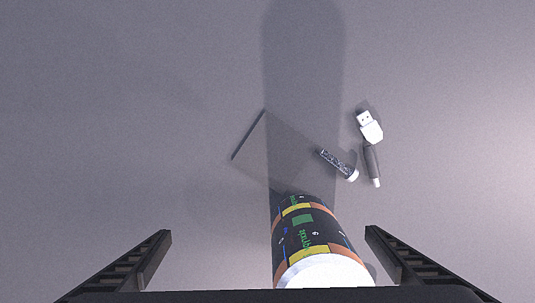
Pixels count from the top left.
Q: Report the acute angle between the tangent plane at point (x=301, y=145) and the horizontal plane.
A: 0°
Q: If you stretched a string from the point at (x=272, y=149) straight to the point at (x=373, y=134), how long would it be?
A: 9.9 cm
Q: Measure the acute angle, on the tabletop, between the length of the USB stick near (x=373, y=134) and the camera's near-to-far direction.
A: 31°
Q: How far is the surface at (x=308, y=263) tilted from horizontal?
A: 44°
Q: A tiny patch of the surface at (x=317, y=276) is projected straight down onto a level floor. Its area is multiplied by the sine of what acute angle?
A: 90°
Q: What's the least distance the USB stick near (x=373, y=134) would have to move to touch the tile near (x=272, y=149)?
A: 4.4 cm
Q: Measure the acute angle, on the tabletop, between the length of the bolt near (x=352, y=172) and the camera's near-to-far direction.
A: 51°
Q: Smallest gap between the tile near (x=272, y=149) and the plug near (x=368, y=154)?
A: 4.5 cm
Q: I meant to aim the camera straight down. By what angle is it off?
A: 10°
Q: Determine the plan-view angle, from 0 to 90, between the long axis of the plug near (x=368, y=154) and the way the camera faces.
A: 16°
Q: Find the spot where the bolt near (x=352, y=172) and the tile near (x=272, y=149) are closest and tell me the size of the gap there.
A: 0.5 cm
